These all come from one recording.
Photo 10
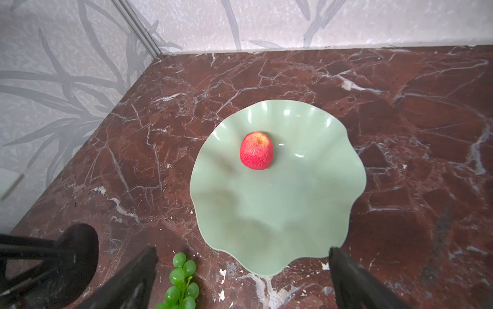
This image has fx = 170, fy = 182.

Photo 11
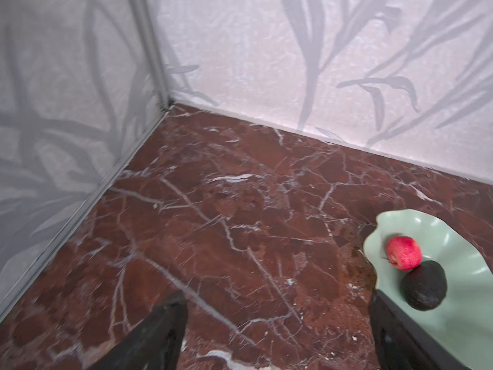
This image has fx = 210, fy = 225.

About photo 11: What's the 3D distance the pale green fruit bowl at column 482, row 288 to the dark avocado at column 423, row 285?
11.8 centimetres
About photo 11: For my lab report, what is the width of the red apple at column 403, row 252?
5.5 centimetres
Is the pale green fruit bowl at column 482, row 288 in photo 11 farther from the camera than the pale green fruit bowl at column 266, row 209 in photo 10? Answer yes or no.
yes
